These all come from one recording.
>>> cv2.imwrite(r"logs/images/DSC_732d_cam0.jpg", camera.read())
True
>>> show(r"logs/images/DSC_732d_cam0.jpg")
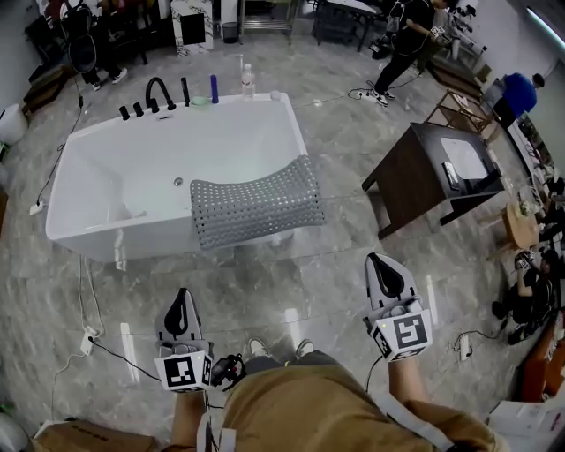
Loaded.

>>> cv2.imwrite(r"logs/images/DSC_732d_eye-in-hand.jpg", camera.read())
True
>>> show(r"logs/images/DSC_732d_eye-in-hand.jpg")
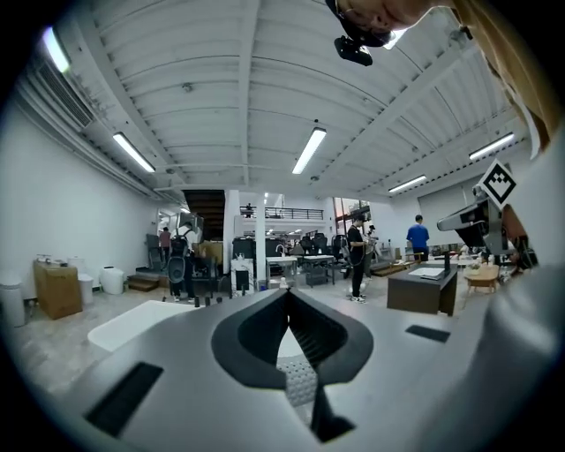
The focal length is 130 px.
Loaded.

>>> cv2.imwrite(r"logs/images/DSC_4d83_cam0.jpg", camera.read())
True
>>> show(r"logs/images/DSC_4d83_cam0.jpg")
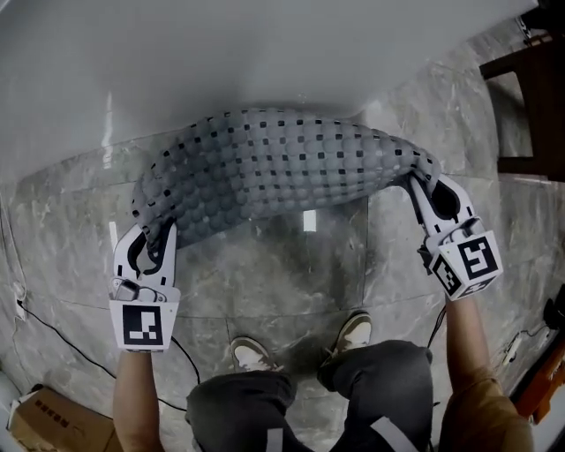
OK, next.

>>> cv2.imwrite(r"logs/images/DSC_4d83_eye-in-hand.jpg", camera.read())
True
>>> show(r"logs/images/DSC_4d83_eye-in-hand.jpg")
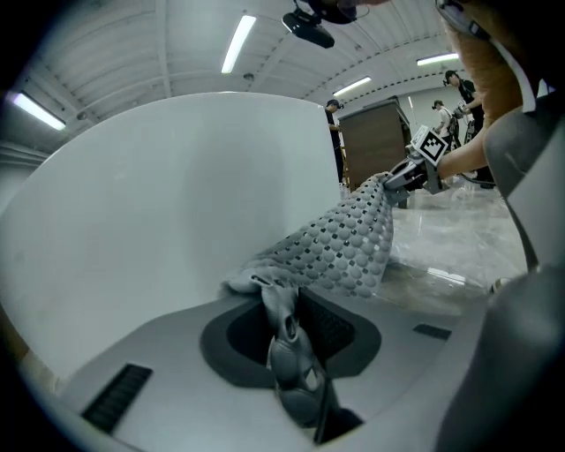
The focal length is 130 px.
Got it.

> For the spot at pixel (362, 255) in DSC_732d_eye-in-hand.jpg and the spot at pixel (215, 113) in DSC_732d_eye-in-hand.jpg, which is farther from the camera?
spot at pixel (362, 255) in DSC_732d_eye-in-hand.jpg
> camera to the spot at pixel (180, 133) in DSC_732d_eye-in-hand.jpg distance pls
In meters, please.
1.58
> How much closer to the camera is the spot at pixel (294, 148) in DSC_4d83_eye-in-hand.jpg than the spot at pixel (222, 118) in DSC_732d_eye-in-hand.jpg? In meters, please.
1.18
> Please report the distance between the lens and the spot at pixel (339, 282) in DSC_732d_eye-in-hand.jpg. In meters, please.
3.41
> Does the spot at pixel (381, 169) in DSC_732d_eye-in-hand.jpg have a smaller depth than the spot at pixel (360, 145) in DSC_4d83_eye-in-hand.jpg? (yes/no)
No
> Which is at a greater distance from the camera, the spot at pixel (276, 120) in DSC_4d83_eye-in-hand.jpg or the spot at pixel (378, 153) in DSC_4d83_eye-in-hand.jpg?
spot at pixel (378, 153) in DSC_4d83_eye-in-hand.jpg
